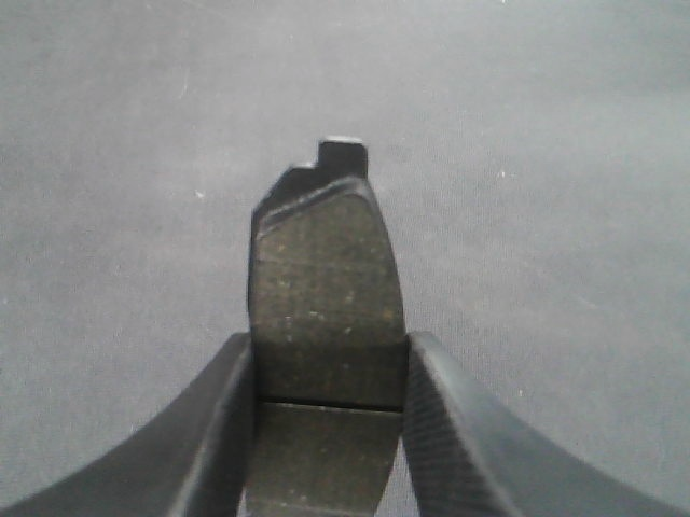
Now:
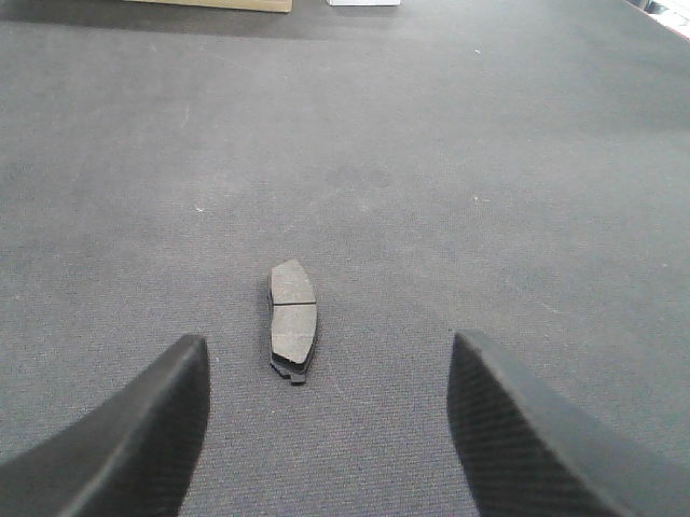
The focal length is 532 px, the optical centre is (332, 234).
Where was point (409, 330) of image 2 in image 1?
[431, 331]
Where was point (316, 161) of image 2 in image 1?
[327, 134]
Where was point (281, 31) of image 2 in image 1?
out of view
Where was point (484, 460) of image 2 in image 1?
on the gripper
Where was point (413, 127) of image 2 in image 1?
[433, 92]
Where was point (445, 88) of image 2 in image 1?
[468, 45]
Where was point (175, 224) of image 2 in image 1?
[174, 212]
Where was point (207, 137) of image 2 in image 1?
[208, 109]
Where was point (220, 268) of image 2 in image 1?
[224, 263]
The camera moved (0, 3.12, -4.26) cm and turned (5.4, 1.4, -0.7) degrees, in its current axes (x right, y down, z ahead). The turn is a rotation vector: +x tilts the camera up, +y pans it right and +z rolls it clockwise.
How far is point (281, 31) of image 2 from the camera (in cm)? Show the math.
Same point in image 1: out of view, so can't triangulate
Estimated depth ≈ 86.9 cm
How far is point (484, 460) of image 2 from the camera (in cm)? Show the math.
Same point in image 1: it moves with the camera, so can't triangulate
Estimated depth ≈ 10.1 cm
